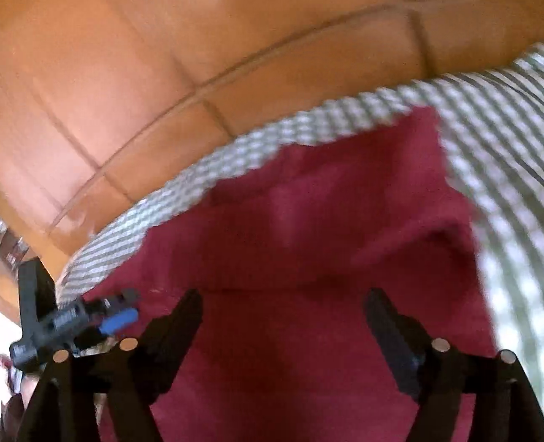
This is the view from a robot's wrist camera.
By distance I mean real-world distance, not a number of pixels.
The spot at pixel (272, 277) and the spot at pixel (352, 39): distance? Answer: Roughly 0.373 m
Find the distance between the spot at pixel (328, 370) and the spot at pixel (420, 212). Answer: Roughly 0.134 m
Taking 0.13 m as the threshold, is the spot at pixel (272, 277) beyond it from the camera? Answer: Yes
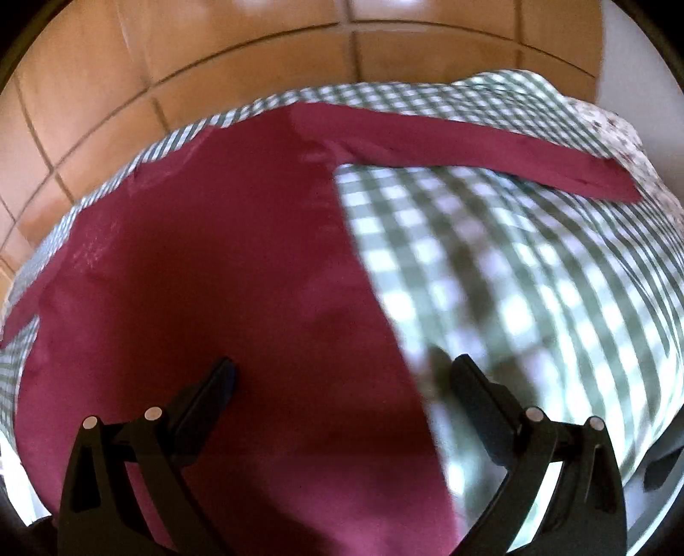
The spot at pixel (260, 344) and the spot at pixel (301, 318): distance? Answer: Roughly 0.023 m
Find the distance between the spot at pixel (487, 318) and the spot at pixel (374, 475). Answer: Roughly 0.083 m
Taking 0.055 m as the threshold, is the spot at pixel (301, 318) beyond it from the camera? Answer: Yes
